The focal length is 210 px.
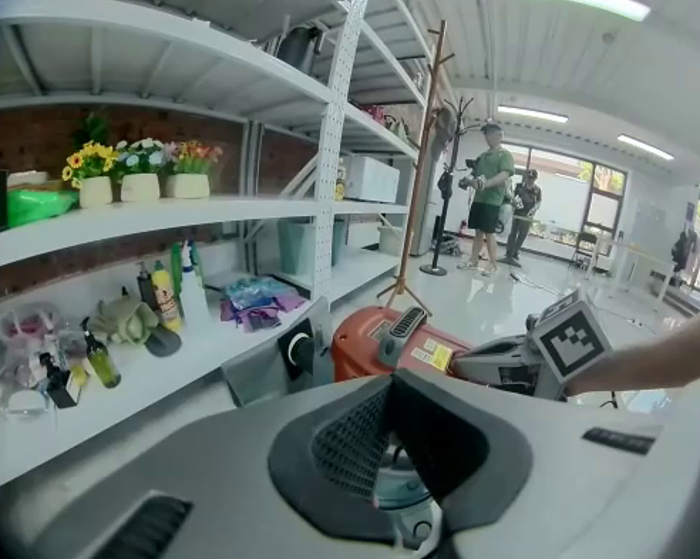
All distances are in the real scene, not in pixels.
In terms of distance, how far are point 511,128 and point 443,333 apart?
5.772 metres

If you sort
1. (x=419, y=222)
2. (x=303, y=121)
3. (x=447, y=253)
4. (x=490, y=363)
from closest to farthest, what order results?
(x=490, y=363) → (x=303, y=121) → (x=419, y=222) → (x=447, y=253)

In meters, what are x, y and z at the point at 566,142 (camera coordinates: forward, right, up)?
(2.755, 4.700, 3.150)

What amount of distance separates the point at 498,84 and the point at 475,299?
339.1 centimetres

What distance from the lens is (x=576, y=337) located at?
0.429 feet

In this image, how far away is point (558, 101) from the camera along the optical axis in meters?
1.618

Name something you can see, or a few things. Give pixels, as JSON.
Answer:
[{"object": "vacuum cleaner", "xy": [383, 333]}]

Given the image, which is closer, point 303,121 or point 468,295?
point 303,121

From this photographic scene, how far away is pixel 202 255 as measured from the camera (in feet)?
3.527

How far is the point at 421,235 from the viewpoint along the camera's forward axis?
235.4 cm

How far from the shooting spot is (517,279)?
202.5 centimetres

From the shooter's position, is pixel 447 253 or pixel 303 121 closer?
pixel 303 121

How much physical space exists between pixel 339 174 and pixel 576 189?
230.64 inches

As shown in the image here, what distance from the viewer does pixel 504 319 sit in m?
1.220

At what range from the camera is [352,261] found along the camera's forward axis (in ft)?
5.195

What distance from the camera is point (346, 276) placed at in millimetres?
1311

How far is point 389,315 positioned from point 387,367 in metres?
0.132

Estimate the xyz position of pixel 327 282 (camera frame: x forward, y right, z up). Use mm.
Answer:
(996, -102, -13)
